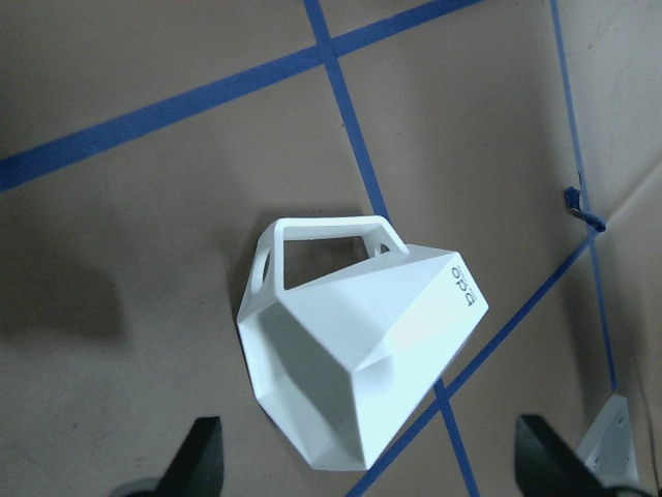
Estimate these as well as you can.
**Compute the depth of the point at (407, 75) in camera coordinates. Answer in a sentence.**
I'd say 27.6 centimetres.

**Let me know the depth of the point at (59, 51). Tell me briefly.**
Roughly 15.3 centimetres from the viewpoint.

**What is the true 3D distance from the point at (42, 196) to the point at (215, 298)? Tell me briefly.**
Around 7.4 centimetres.

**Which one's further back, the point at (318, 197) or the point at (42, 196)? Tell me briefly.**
Farther: the point at (318, 197)

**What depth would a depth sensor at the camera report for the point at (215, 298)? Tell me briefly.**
Depth: 19.8 centimetres.

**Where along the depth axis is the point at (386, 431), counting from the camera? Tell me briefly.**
17.4 centimetres, roughly.

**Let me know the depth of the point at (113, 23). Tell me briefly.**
About 16.3 centimetres.

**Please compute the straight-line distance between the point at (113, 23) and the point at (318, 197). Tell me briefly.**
Best guess: 11.1 centimetres.

